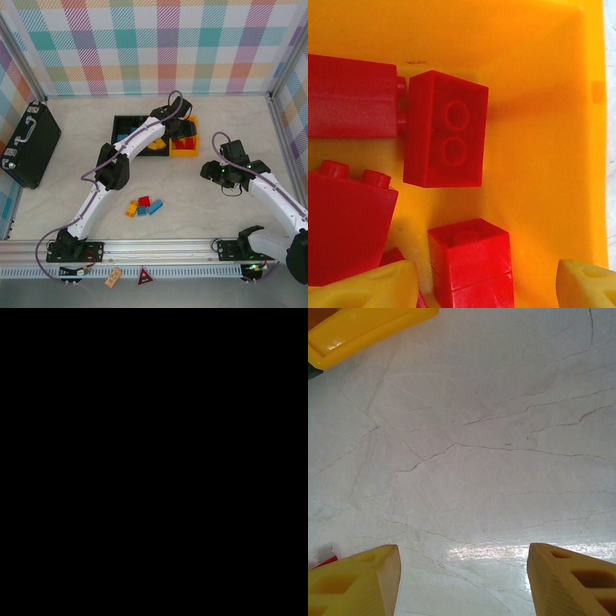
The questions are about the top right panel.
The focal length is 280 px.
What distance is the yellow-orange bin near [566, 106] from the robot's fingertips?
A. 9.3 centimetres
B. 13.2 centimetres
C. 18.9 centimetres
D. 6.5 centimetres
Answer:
D
